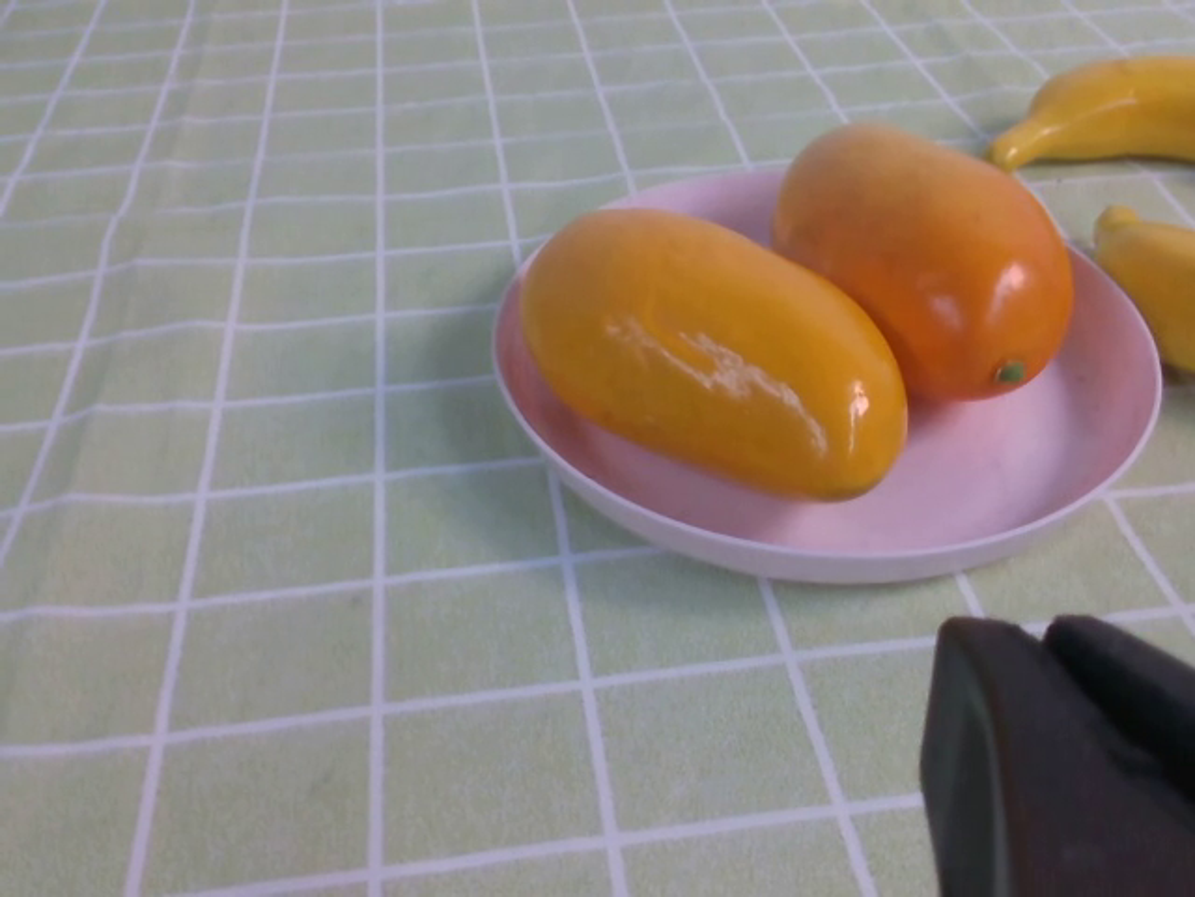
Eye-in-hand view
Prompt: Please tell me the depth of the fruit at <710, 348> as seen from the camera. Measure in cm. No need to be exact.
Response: Roughly 27 centimeters.

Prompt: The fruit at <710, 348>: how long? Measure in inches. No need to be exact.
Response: Roughly 4 inches.

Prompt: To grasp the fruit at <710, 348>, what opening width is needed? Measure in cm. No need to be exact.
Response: Roughly 6 centimeters.

